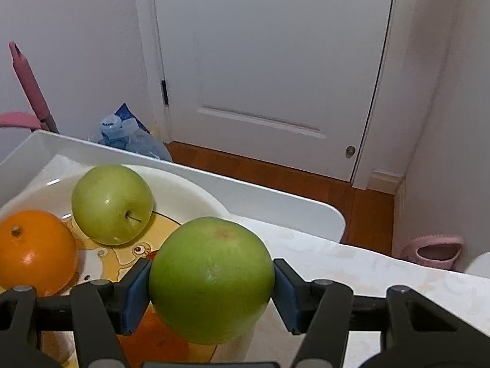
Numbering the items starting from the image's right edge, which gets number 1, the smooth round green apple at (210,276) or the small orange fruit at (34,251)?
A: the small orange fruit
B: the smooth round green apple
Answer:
B: the smooth round green apple
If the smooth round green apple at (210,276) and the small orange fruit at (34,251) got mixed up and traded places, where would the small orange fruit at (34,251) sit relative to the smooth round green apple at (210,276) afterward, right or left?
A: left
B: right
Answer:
B: right
